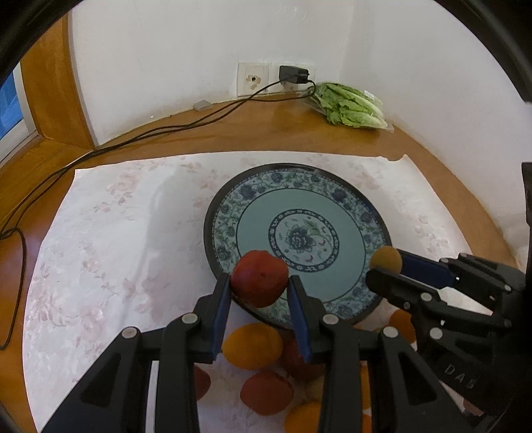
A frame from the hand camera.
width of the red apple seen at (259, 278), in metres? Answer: 0.030 m
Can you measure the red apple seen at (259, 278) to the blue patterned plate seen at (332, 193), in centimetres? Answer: 15.0 cm
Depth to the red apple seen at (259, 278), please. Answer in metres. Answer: 0.103 m
